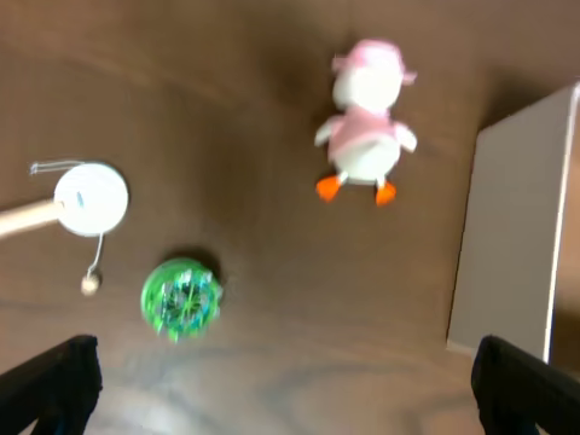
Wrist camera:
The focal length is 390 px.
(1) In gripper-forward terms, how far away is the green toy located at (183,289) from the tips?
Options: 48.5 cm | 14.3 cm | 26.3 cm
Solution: 14.3 cm
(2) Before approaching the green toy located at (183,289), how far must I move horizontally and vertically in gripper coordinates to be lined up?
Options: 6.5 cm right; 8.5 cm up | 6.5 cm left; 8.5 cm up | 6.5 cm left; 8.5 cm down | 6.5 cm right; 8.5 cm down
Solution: 6.5 cm left; 8.5 cm down
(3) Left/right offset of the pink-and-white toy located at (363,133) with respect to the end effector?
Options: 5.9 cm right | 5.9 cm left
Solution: 5.9 cm right
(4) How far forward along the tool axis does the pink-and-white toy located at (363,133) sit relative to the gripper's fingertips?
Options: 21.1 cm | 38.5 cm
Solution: 21.1 cm
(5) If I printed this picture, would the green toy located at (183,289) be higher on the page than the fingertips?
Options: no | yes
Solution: yes
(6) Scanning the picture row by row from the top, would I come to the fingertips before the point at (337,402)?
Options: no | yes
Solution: yes
